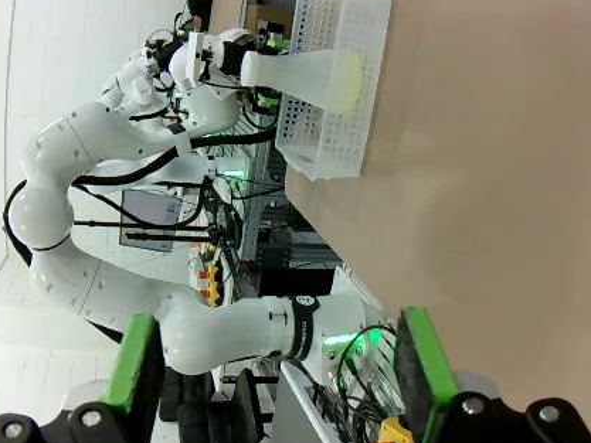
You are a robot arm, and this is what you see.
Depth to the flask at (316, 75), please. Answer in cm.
approximately 74.2 cm

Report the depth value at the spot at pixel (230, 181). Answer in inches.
approximately 78.8 in

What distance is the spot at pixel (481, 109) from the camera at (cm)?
approximately 48.6 cm

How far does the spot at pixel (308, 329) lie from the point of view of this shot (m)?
approximately 0.930 m

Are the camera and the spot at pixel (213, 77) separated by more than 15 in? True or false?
true

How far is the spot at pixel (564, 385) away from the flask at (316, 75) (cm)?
approximately 54.6 cm

